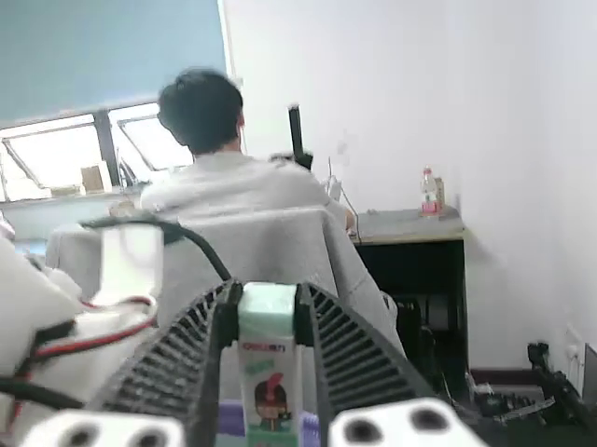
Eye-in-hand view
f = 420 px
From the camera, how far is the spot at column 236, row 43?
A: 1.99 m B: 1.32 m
A
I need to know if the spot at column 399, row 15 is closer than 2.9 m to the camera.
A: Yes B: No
A
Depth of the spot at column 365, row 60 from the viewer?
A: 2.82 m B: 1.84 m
B
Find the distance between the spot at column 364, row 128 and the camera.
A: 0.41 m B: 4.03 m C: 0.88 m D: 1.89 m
D
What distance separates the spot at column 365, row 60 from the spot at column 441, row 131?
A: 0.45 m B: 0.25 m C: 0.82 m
A
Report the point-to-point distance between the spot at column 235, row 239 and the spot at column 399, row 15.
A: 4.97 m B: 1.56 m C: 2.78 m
B
